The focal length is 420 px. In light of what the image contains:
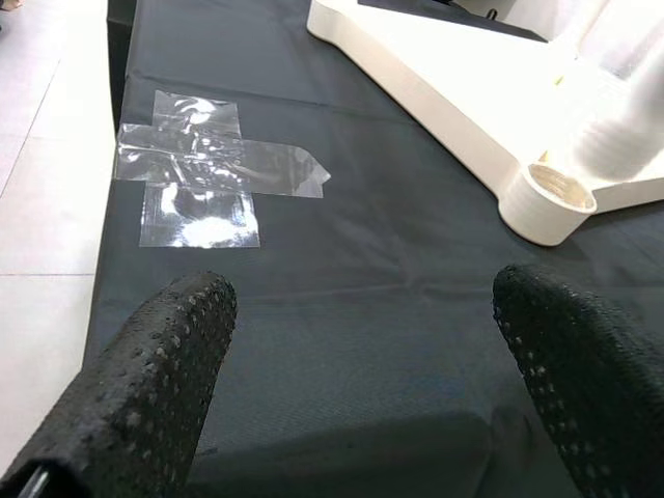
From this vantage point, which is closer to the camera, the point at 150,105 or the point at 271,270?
the point at 271,270

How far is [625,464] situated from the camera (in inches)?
2.38

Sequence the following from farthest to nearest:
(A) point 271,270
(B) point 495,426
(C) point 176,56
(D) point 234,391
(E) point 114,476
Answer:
(C) point 176,56 > (A) point 271,270 > (B) point 495,426 > (D) point 234,391 > (E) point 114,476

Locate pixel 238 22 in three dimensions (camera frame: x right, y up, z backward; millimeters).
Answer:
(-104, 240, -448)

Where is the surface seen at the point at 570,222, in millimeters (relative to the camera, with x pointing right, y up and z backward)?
(159, 17, -286)

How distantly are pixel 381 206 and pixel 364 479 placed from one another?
16.9 cm

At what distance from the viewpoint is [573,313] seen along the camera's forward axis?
2.89 inches

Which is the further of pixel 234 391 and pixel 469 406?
pixel 469 406

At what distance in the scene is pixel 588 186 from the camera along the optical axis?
0.313 meters

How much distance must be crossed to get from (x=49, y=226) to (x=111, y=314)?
1.048 meters

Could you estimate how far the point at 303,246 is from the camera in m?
0.238

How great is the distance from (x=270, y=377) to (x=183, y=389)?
11.1cm

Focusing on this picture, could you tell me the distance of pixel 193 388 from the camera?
0.245 ft

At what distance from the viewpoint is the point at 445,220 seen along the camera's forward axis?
297mm

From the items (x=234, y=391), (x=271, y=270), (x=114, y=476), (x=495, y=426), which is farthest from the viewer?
(x=271, y=270)

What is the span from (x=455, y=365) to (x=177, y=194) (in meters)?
0.175

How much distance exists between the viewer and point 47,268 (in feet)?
3.107

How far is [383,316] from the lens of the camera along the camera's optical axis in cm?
21.7

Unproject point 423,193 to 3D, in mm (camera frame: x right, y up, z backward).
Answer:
(65, 40, -315)

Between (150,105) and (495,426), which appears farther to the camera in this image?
(150,105)

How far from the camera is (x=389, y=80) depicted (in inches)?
16.52

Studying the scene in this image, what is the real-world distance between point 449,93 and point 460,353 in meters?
0.264

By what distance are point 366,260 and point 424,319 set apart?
47mm
